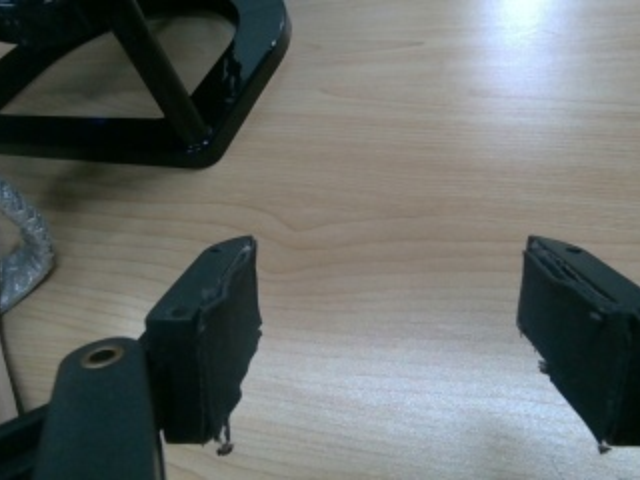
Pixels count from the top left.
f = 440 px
d(the spot at <501, 349>, the spot at <85, 297>) (centimeters): 19.5
d(the spot at <403, 231>, the spot at <381, 99>) (centimeters): 10.0
d(the spot at <73, 289>, the spot at <51, 377>) (centimeters): 4.6
camera-to-spot at <403, 231> distance (centimeters): 20.1
the spot at <73, 289> depth (from camera) (centimeters): 22.8
